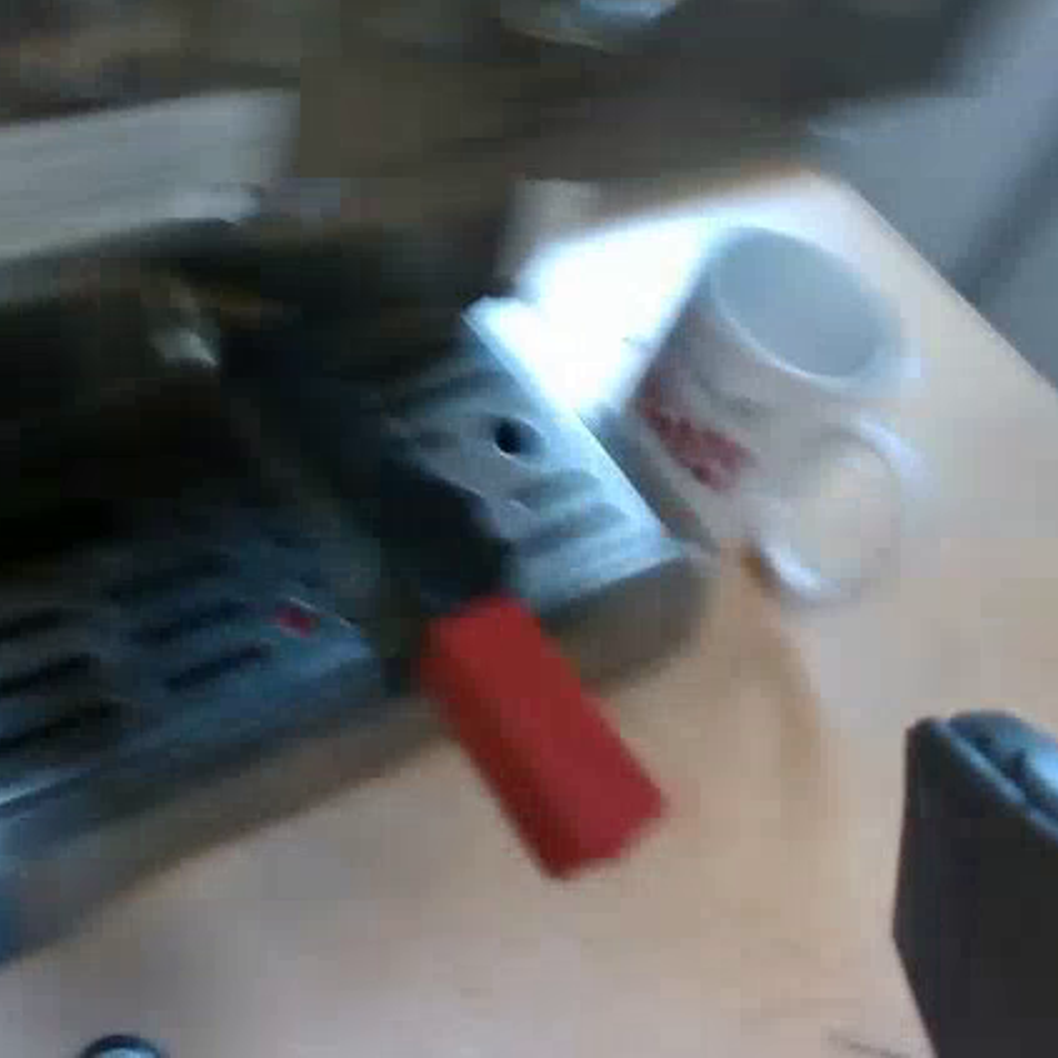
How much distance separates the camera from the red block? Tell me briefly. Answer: 25.2 cm.
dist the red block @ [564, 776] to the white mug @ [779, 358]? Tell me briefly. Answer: Just about 29.6 cm.
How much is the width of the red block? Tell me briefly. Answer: About 2.3 cm.
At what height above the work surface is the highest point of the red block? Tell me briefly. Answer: It reaches 19.2 cm.
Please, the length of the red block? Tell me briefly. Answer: About 4.8 cm, I think.
